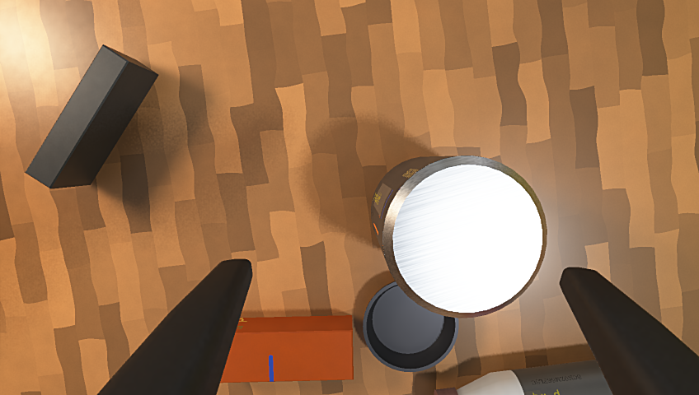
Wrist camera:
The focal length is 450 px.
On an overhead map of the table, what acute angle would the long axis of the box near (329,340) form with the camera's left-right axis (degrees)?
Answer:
1
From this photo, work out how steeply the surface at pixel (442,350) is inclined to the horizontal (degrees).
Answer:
72
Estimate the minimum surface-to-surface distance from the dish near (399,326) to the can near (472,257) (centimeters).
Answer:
0.7
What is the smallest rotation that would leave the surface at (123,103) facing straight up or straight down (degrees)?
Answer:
90
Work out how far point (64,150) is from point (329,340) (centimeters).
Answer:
19.3
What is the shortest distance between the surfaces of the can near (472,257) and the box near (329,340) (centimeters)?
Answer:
5.1
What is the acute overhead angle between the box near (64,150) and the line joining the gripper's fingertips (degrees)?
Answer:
57
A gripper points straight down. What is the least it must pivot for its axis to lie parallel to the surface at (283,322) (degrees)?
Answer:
0
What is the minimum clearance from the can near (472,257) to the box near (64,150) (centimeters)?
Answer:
16.2
